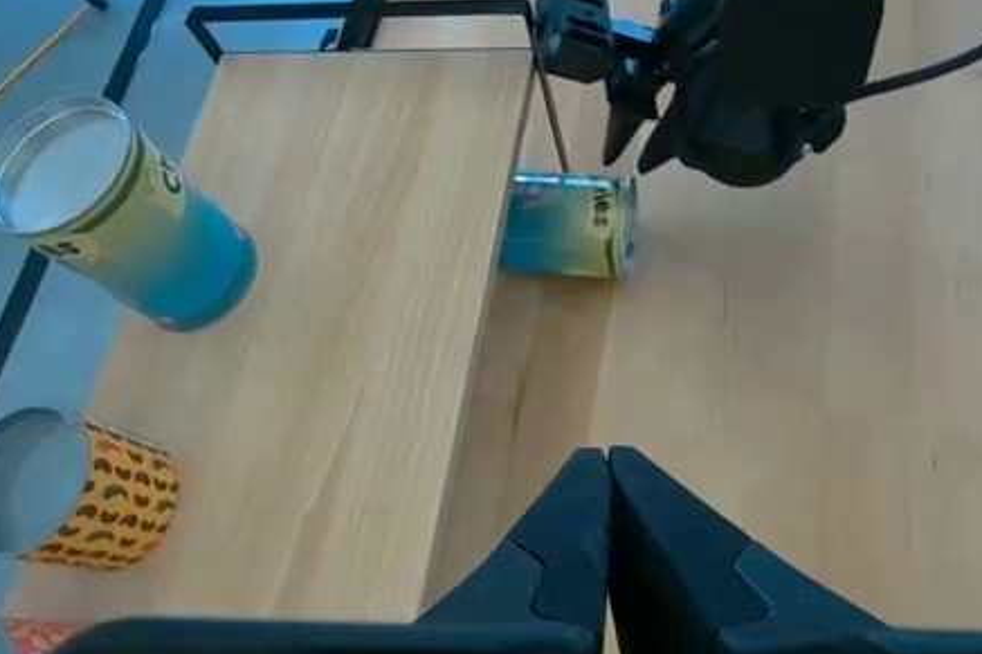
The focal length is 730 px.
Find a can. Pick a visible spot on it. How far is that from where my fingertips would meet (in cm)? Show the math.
Where the fingertips would meet: at (599, 479), depth ≈ 11.0 cm
Can: at (84, 194), depth ≈ 28.7 cm
Ahead = object depth − fingertip depth = 28.7 − 11.0 = 17.7 cm
Right of the fingertips ≈ -18.9 cm
Down from the fingertips ≈ -8.2 cm
Total distance = √(ahead² + right² + down²) = √(17.7² + (-18.9)² + (-8.2)²) = 27.2 cm
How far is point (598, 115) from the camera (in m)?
0.56
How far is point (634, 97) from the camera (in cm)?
39.7
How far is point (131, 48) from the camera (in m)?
2.05
